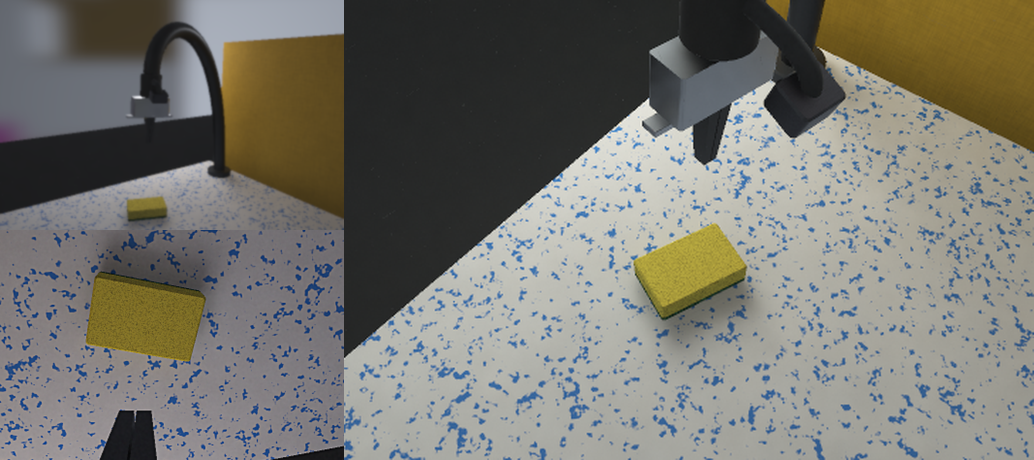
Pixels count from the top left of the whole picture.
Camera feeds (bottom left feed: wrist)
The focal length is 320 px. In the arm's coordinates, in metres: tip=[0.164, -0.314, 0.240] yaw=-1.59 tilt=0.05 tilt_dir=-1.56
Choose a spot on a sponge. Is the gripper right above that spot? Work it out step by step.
Sponge: at (143, 316)
Going straight down, the gripper lands at: (138, 314)
Offset right in the picture: about 0.005 m
Offset up in the picture: about -0.003 m
Picture right, in the arm's axes = (cos(yaw), sin(yaw)) = (cos(-1.59), sin(-1.59)) = (-0.019, -1.000)
Picture up, in the arm's axes = (-sin(yaw), cos(yaw)) = (1.000, -0.019)
Move = offset right * picture right + offset up * picture up = 0.005 * (-0.019, -1.000) + (-0.003) * (1.000, -0.019) = (-0.003, -0.005) m
New position = tip + move = (0.164, -0.314) + (-0.003, -0.005) = (0.161, -0.319) m
Distance to move = sqrt((-0.003)^2 + (-0.005)^2) = 0.006 m
Lined up (within 0.02 m)? 0.006 < 0.02, so yes
